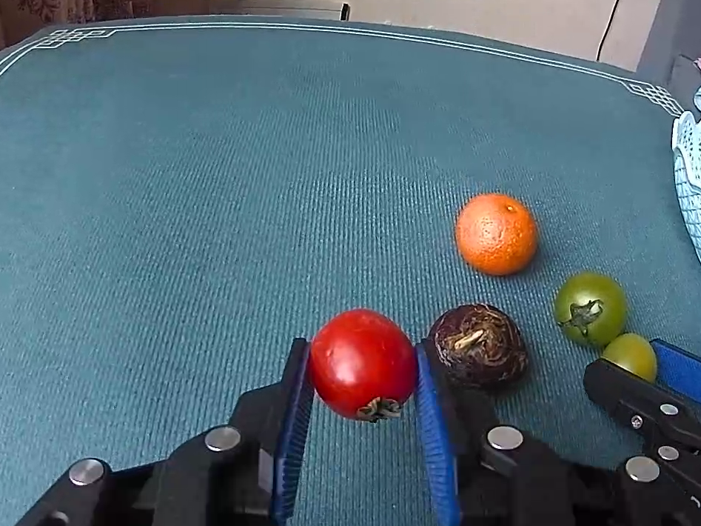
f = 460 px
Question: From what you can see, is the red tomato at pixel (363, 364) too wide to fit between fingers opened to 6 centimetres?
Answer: No.

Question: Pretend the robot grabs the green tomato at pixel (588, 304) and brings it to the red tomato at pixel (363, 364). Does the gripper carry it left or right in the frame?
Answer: Left.

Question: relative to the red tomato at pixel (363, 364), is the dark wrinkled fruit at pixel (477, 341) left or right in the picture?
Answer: Right.

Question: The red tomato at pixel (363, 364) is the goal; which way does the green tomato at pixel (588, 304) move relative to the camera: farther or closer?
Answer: Closer.

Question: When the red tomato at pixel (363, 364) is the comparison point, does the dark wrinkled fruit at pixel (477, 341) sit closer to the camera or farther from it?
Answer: Farther.

